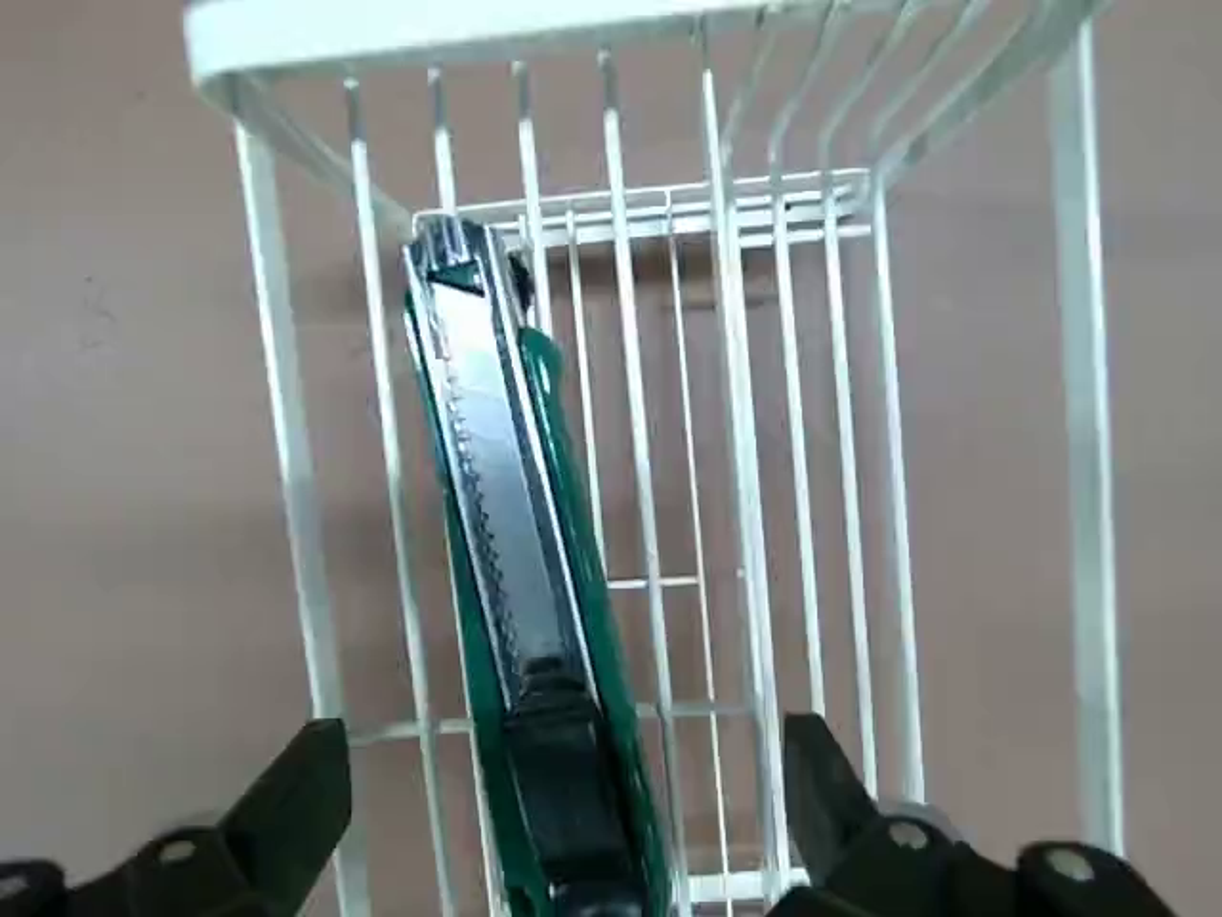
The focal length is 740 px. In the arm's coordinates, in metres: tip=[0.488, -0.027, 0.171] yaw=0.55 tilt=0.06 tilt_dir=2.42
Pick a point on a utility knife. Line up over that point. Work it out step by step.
Utility knife: at (506, 612)
Where the gripper would land: (572, 720)
Gap right in the image ≈ -0.014 m
Gap up in the image ≈ 0.023 m
Image right, in the arm's axes = (cos(yaw), sin(yaw)) = (cos(0.55), sin(0.55)) = (0.853, 0.523)
Image up, in the arm's axes = (-sin(yaw), cos(yaw)) = (-0.523, 0.853)
Move = gap right × image right + gap up × image up = -0.014 × (0.853, 0.523) + 0.023 × (-0.523, 0.853) = (-0.024, 0.012) m
Target = tip + move = (0.488, -0.027) + (-0.024, 0.012) = (0.464, -0.015) m
Distance to move = √((-0.024)² + 0.012²) = 0.027 m
Lined up already (within 0.02 m)? 0.027 ≥ 0.02, so no
